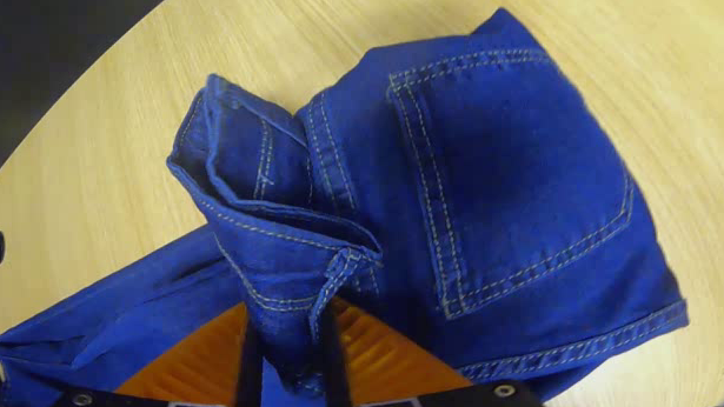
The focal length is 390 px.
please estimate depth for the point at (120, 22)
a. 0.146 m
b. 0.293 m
b.
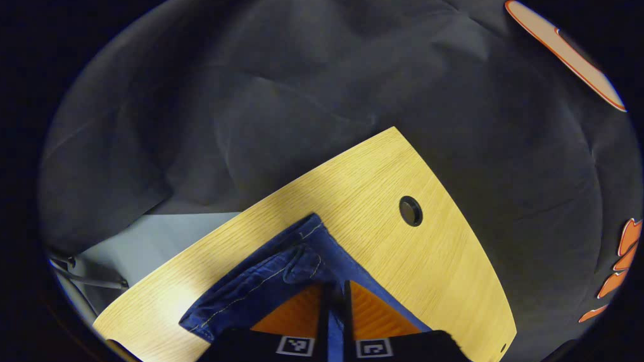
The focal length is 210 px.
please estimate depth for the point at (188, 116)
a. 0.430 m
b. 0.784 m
a.
